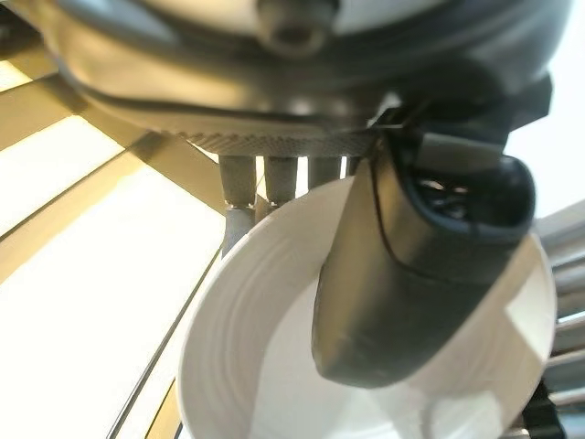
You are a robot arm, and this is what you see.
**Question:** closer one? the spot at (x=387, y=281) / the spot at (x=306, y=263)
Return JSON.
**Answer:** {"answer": "spot at (x=387, y=281)"}

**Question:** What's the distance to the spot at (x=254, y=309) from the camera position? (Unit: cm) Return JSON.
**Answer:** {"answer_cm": 11.3}

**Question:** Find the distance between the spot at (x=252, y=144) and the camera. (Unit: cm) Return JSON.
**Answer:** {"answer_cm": 7.4}

